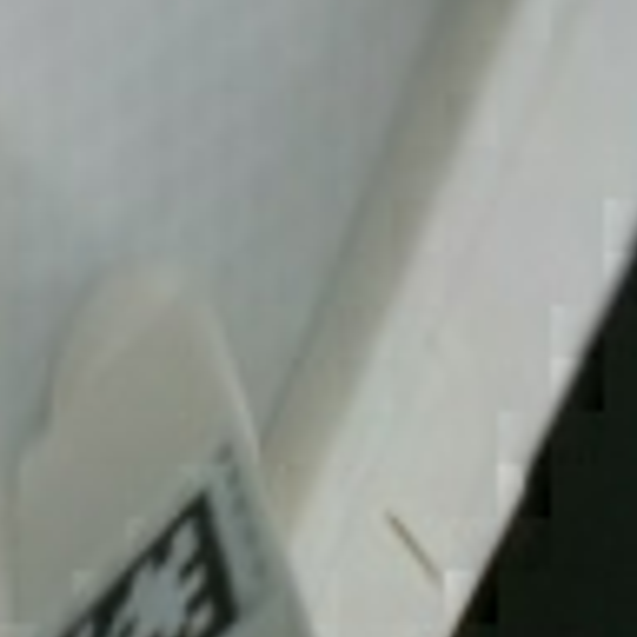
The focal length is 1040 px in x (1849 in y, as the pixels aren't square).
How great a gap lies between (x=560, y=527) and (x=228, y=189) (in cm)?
7.5

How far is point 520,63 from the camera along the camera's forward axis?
0.525 feet

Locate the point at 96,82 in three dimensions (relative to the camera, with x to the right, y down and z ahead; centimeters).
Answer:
(-3.6, -2.2, 17.0)

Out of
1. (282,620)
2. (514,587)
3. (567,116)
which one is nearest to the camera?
(282,620)

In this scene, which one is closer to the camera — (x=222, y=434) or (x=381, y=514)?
(x=222, y=434)

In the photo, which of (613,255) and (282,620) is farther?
(613,255)

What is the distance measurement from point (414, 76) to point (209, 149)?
0.116 feet

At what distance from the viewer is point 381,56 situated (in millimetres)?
181

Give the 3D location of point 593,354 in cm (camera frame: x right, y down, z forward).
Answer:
(5.0, 0.4, 20.1)

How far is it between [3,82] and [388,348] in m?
0.07

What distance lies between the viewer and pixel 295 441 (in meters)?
0.17

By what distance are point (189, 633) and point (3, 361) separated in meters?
0.08

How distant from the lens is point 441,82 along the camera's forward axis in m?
0.17

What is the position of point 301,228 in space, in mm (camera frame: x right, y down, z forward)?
(-3, -9, 182)

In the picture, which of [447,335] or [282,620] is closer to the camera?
[282,620]

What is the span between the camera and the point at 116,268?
175mm

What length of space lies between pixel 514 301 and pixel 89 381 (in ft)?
0.21

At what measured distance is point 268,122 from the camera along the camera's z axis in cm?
17.8

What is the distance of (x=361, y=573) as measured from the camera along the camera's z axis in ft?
0.55

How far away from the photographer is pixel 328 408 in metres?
0.17

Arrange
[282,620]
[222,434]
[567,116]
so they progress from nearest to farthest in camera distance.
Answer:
[282,620] < [222,434] < [567,116]

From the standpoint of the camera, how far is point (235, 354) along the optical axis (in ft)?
0.60
